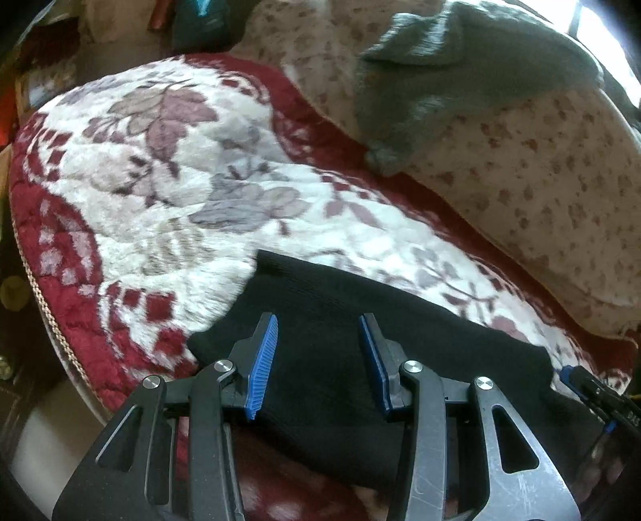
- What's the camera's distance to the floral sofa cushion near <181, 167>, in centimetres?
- Depth: 24 centimetres.
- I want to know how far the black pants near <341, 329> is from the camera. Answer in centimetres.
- Around 14 centimetres.
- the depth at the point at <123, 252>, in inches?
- 7 inches, roughly.
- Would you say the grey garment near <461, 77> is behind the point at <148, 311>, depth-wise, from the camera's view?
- Yes.
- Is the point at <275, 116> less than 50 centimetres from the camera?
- Yes.
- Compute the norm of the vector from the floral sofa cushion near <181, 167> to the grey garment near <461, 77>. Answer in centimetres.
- Approximately 48 centimetres.
